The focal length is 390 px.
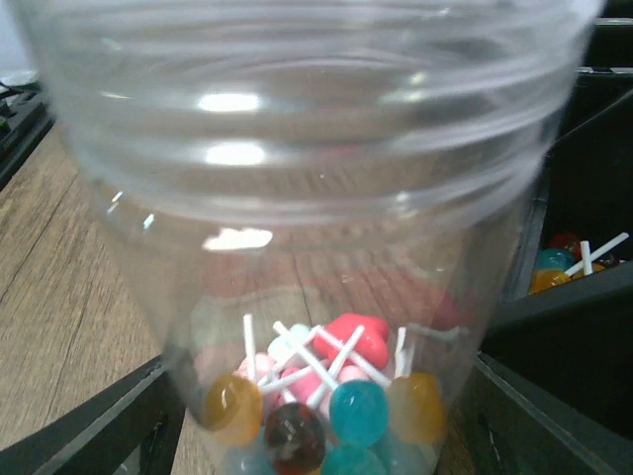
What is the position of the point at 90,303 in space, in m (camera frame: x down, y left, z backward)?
(0.030, 0.103, -0.176)

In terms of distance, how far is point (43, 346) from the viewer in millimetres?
157

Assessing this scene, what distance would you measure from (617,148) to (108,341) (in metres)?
0.210

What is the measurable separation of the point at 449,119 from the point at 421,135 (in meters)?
0.021

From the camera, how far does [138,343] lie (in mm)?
156

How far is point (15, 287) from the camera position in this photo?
0.611ft

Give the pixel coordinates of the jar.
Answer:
[297, 198]

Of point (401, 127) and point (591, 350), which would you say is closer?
point (591, 350)

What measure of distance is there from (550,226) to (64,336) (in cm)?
21.9

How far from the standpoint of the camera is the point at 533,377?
0.329ft

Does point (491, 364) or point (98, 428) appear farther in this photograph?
point (491, 364)

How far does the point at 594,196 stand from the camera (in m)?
0.153

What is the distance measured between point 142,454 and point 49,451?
0.030m

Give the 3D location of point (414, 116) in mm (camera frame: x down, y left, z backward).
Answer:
(-68, -56, -215)

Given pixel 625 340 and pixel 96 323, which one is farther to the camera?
pixel 96 323

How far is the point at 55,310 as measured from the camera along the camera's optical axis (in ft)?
0.567

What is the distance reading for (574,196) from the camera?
15.8cm

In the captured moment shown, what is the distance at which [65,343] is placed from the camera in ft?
0.518
